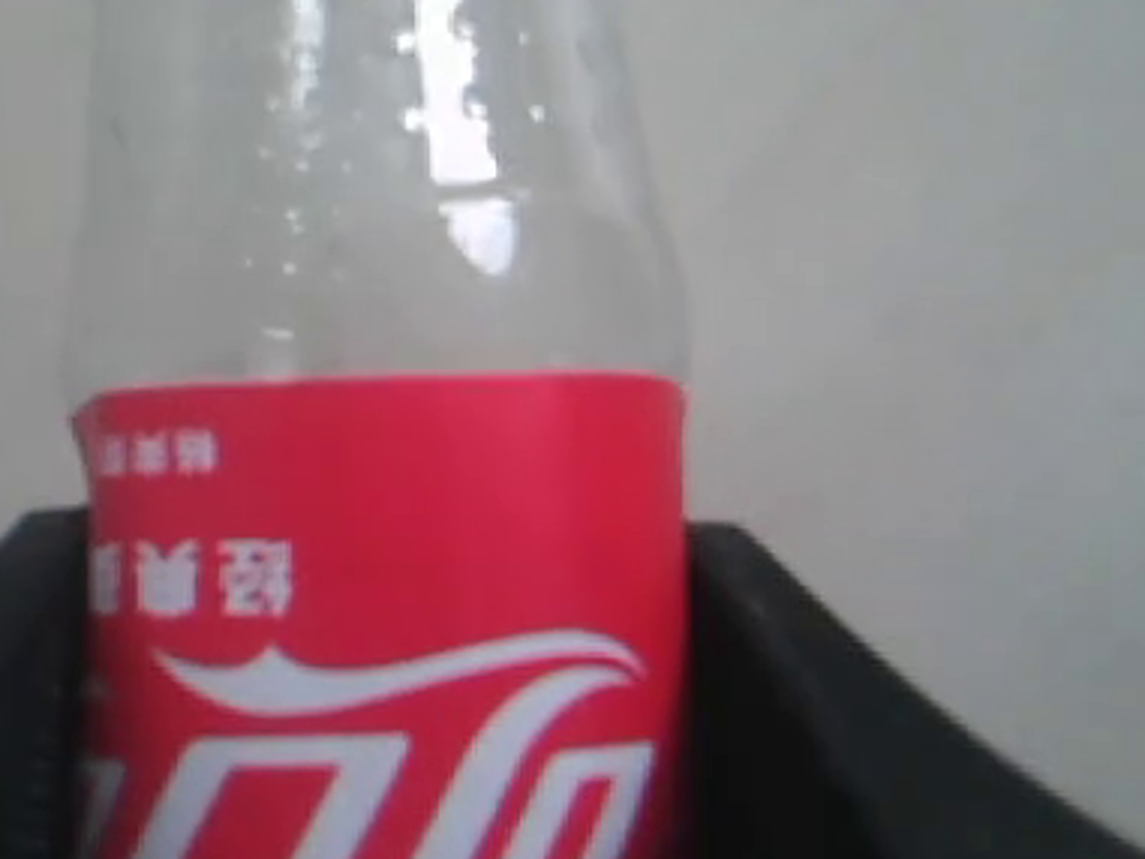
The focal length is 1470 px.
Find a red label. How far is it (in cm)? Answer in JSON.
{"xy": [386, 599], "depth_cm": 9.1}
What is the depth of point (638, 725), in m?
0.096
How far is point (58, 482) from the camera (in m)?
0.202
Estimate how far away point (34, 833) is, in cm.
9.6
